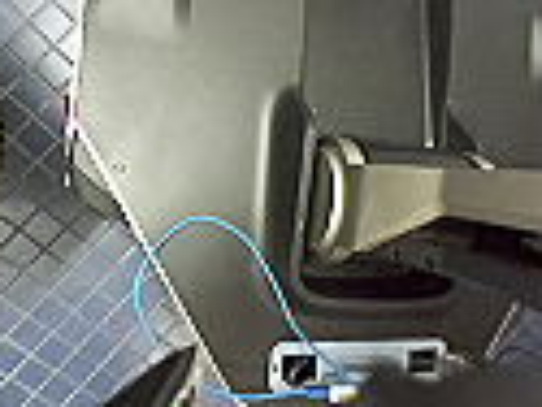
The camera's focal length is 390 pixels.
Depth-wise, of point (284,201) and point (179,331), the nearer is point (284,201).
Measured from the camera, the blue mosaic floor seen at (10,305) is 64.5 cm away.
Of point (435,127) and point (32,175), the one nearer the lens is point (435,127).
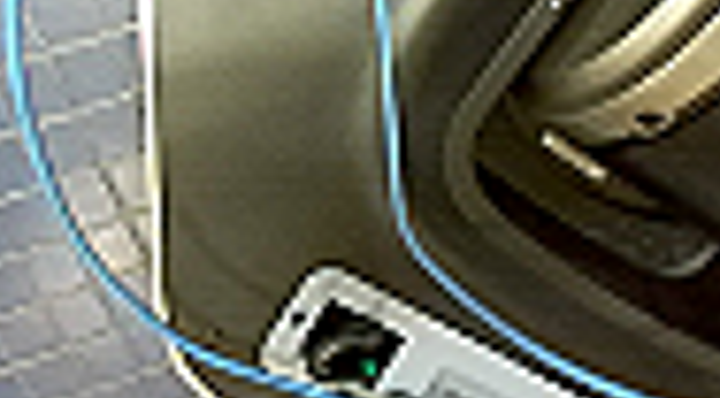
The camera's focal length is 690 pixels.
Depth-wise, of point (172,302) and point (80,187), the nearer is point (172,302).
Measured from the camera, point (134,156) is 60.3 cm away.
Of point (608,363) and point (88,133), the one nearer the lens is point (608,363).
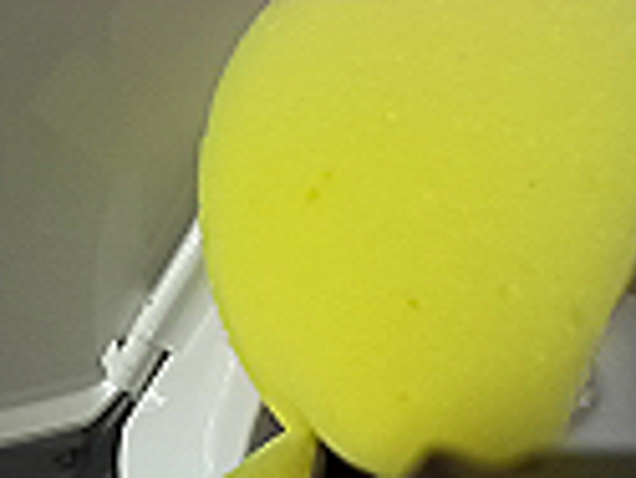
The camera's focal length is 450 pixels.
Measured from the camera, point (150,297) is 25.3 cm away.
